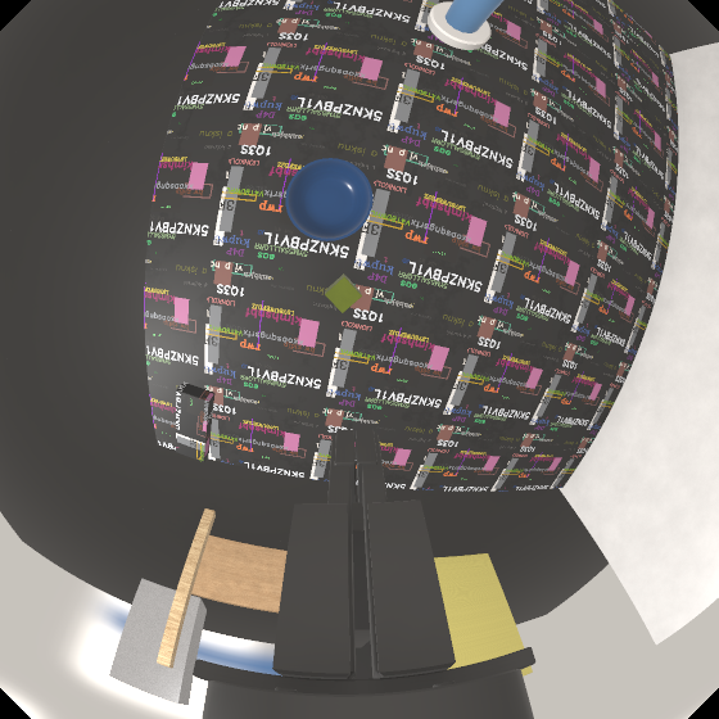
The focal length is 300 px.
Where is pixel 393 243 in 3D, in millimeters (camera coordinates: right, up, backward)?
(42, 144, -356)

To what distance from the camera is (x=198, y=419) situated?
0.407 m

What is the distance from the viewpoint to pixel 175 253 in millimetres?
336

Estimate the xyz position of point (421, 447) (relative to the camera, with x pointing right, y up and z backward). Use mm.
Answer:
(104, -147, -485)

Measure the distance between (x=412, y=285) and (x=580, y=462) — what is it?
23.44 inches

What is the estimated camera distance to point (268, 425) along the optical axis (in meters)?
0.449

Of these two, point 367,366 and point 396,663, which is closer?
point 396,663

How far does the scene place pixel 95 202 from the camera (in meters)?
0.746

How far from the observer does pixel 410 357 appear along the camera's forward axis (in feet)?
1.374

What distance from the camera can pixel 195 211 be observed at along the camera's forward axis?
0.318m

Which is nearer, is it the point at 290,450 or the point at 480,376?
the point at 480,376

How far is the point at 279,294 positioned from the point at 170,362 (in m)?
0.205

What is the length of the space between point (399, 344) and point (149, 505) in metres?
1.863

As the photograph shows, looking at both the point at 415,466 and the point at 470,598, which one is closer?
the point at 415,466

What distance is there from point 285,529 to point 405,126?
1.753 m

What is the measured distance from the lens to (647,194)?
0.320 m

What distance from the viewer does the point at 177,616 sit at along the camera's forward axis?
2.538 feet
